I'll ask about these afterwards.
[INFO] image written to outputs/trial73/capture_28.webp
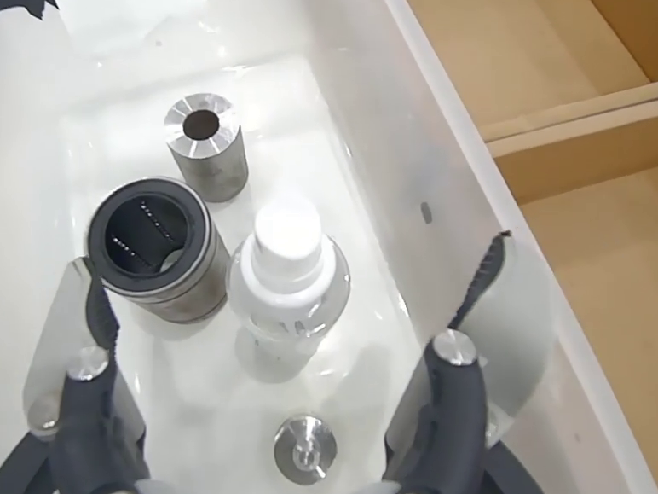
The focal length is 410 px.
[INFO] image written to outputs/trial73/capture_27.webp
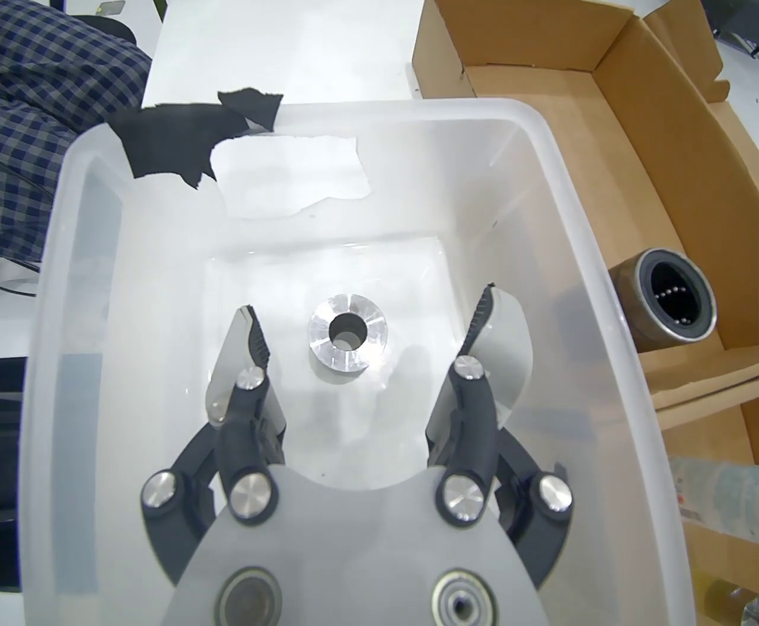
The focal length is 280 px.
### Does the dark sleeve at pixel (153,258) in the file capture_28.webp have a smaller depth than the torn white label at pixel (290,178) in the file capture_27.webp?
No

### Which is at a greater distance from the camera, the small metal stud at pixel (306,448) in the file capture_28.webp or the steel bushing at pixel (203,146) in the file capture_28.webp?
The steel bushing

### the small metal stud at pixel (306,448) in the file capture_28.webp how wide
2.4 cm

